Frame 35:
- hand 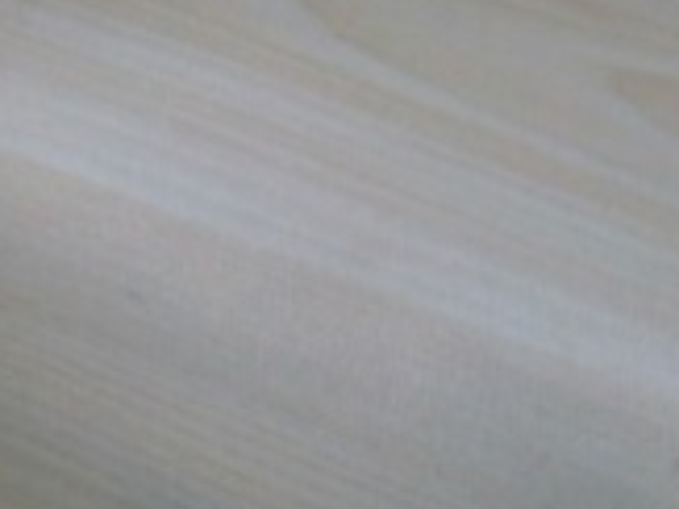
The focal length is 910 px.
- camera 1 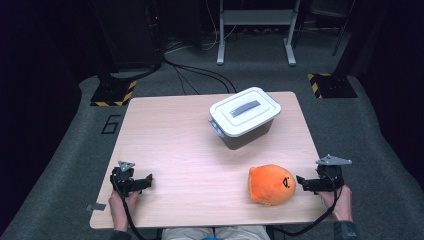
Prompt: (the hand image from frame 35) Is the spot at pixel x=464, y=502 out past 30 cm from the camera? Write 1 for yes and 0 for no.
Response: 0

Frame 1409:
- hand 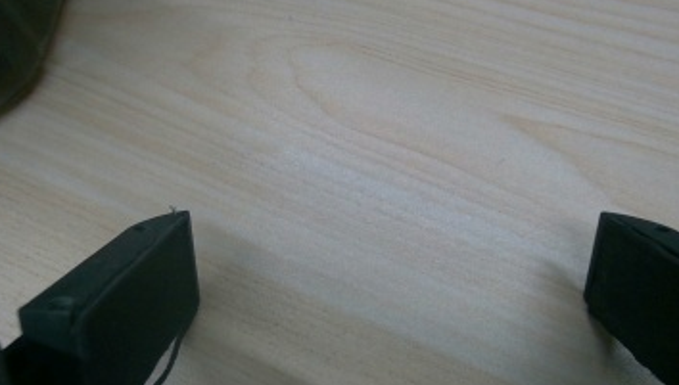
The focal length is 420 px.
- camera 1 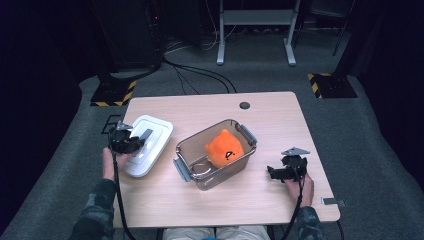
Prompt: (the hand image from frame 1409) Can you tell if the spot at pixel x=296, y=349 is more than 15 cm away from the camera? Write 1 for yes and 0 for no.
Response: 0

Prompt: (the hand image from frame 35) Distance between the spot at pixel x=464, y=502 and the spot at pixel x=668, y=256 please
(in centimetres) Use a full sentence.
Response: The Euclidean distance from the spot at pixel x=464, y=502 to the spot at pixel x=668, y=256 measures 6.1 cm.

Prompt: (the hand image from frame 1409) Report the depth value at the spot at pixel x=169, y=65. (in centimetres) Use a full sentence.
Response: The estimated depth of the spot at pixel x=169, y=65 from the camera is 13.6 cm.

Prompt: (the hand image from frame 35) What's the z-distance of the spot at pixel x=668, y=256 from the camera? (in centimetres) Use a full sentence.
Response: The camera is separated from the spot at pixel x=668, y=256 by 17.2 cm.

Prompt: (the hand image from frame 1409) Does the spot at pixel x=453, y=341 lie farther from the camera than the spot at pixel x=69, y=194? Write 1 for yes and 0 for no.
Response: 0

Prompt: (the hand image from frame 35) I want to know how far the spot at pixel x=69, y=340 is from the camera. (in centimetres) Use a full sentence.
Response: Measured from the camera, the spot at pixel x=69, y=340 is 15.1 cm away.

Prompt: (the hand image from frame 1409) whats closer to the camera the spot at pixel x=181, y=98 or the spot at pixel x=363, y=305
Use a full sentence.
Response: Between the spot at pixel x=181, y=98 and the spot at pixel x=363, y=305, the lens is nearest to the spot at pixel x=363, y=305.

